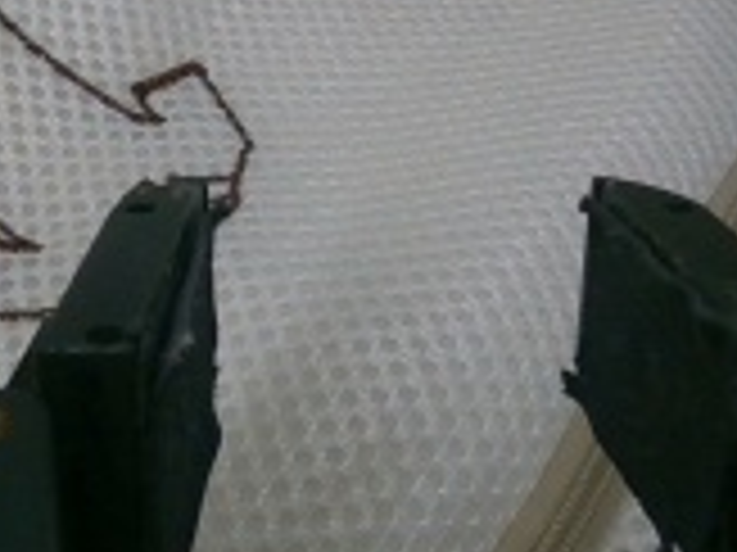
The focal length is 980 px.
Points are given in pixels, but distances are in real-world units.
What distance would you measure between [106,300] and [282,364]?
8.2 centimetres

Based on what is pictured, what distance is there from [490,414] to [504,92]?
6.7 cm

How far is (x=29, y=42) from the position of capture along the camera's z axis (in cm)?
17.5

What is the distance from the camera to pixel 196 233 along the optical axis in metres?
0.091

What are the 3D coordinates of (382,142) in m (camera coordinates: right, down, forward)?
(0.002, -0.025, 0.182)

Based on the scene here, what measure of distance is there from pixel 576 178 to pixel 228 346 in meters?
0.073

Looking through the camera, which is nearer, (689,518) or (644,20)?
(689,518)

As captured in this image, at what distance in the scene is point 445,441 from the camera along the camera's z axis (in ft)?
0.514

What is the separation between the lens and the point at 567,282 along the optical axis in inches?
6.83

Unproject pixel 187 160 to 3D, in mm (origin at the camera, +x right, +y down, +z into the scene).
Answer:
(-32, -20, 171)

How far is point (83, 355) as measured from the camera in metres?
0.070

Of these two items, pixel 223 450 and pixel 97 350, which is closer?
pixel 97 350

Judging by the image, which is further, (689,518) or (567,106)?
(567,106)

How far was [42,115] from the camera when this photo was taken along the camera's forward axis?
6.68 inches

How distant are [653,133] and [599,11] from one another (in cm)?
3.2

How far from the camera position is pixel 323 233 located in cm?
17.0

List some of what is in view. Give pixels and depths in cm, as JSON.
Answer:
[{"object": "arrow", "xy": [42, 151], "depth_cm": 16.7}]

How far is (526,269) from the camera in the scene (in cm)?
17.3
